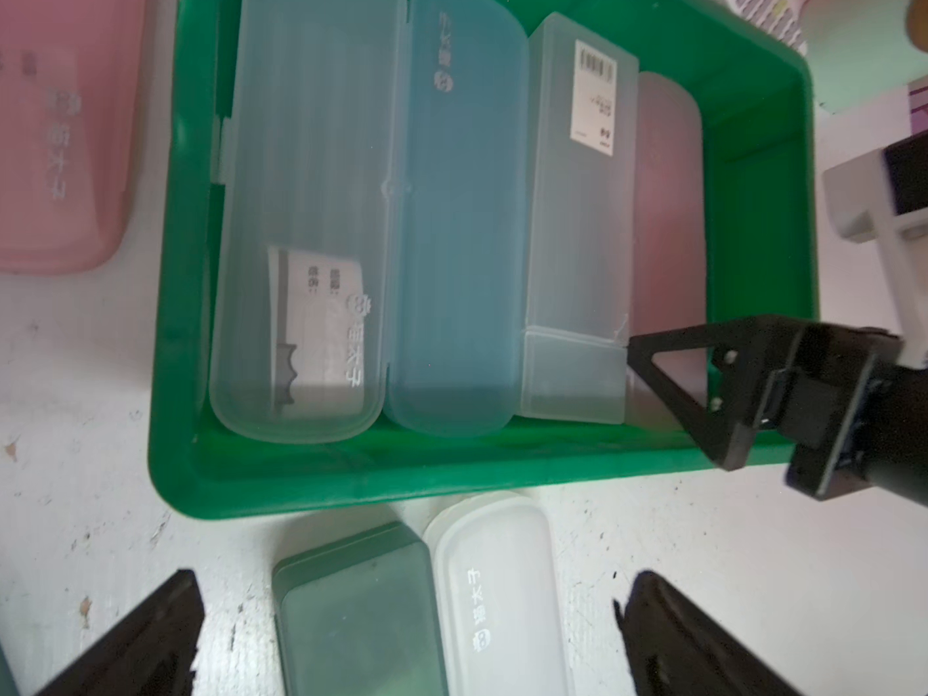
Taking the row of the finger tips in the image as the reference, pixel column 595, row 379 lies above it.
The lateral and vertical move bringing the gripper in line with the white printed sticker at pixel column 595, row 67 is 10.6 centimeters right and 10.8 centimeters up.
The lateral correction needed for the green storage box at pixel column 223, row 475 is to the left.
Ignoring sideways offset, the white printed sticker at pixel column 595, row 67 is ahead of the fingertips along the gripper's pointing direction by 23.2 centimeters.
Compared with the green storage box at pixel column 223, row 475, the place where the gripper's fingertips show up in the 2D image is lower.
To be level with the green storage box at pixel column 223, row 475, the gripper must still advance 4.4 centimeters.
